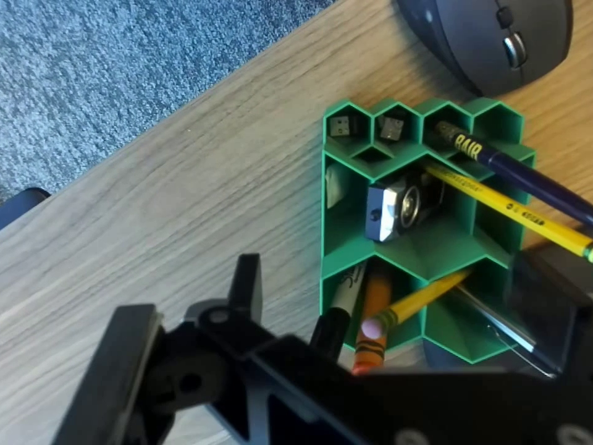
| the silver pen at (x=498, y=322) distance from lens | 22.2 centimeters. |
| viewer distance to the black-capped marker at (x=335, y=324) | 22.3 centimeters. |
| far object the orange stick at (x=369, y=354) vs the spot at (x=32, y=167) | The spot at (x=32, y=167). |
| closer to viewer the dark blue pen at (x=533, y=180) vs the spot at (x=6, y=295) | The dark blue pen at (x=533, y=180). |
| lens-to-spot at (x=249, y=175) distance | 29.9 centimeters. |
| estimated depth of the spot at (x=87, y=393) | 8.8 centimeters. |
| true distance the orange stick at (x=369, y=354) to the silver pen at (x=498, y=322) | 6.6 centimeters. |
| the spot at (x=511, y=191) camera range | 22.5 centimeters. |
